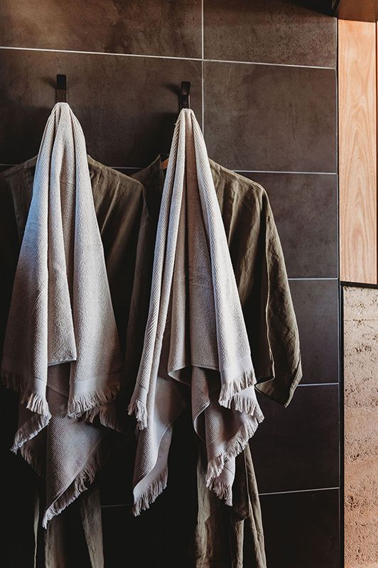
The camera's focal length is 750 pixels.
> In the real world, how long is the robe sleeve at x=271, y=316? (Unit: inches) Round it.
approx. 21 in
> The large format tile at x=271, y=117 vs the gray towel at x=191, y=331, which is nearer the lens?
the gray towel
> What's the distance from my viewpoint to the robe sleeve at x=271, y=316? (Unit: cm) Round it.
approx. 185 cm
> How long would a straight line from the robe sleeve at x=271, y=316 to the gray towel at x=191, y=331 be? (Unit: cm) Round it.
approx. 23 cm
